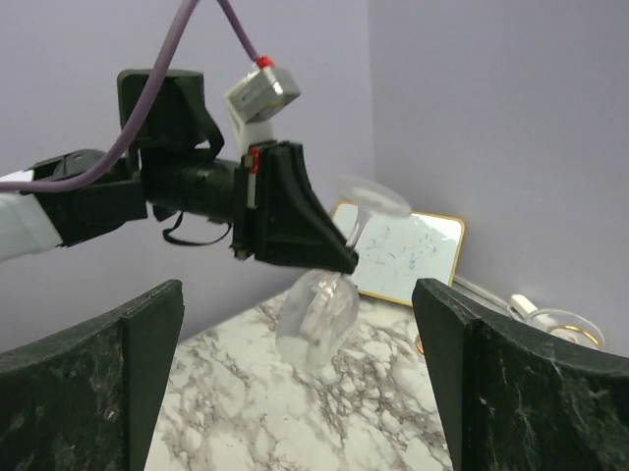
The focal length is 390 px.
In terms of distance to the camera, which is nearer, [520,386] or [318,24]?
[520,386]

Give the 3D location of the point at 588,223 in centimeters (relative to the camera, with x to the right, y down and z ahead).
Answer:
(43.9, -2.3, 61.8)

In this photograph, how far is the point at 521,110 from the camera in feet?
2.078

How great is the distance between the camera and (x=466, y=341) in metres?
0.099

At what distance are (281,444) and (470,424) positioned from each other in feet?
1.822

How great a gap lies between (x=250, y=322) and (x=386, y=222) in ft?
1.223

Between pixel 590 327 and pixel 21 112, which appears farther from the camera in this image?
pixel 590 327

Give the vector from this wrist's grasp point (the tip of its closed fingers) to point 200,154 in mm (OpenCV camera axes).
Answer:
(-96, -92, 193)

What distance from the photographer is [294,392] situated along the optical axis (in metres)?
0.657

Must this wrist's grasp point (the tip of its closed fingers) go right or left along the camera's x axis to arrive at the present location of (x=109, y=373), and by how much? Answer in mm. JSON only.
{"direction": "left", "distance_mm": 44}

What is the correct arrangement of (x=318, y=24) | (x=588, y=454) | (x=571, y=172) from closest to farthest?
1. (x=588, y=454)
2. (x=571, y=172)
3. (x=318, y=24)

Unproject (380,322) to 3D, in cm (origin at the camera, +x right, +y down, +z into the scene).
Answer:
(13.0, 17.1, 77.9)

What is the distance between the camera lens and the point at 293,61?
739mm

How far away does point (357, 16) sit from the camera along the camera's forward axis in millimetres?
787

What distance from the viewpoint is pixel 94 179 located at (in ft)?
0.973

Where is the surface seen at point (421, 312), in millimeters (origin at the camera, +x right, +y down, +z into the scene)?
(38, 27, 139)

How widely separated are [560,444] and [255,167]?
0.271 m

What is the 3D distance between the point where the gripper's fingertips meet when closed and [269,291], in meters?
0.782

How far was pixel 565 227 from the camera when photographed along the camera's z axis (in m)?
0.649

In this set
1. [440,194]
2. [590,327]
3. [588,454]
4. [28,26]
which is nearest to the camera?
[588,454]

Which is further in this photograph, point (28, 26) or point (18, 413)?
point (28, 26)

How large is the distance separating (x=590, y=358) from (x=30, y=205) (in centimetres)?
34.8

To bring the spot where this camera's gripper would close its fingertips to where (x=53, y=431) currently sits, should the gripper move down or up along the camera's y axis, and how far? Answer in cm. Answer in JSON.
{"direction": "down", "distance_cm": 1.9}

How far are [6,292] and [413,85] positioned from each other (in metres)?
0.810

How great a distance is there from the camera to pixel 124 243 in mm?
673

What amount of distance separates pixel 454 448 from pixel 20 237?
0.332 meters

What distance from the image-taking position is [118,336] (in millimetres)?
98
